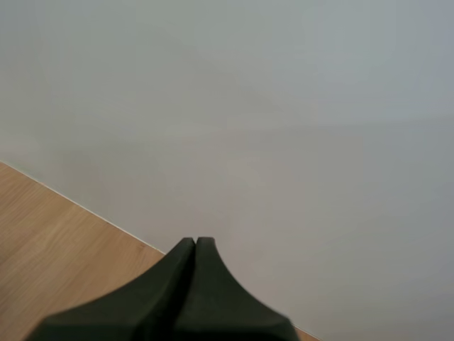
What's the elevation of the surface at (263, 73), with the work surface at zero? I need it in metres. 0.344 meters
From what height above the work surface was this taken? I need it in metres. 0.428 meters
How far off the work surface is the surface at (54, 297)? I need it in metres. 0.000 meters
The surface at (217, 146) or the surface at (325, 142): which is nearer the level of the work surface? the surface at (217, 146)
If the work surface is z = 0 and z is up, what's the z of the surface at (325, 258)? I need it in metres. 0.183 meters
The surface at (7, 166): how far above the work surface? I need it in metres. 0.000 meters
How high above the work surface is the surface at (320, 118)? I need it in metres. 0.335 meters
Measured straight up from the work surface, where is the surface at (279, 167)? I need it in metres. 0.267 meters
